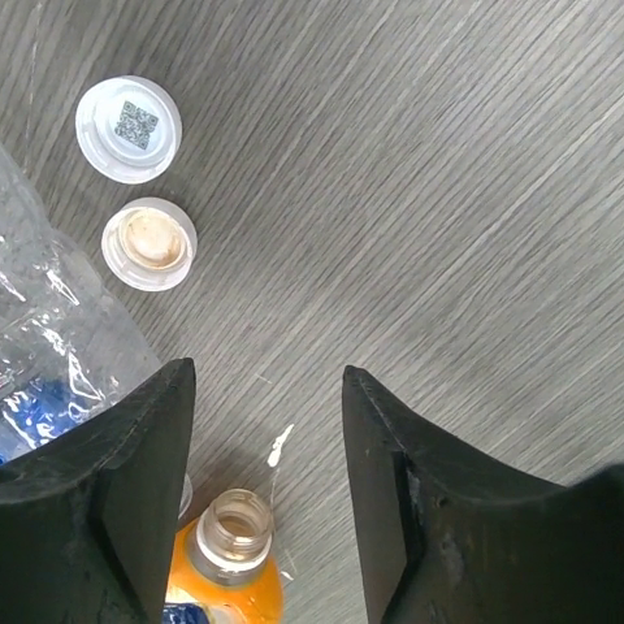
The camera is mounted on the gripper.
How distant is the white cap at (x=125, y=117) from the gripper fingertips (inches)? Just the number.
3.7

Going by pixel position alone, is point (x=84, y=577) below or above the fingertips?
below

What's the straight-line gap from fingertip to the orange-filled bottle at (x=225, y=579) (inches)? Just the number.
4.6

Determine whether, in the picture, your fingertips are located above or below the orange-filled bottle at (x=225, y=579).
above

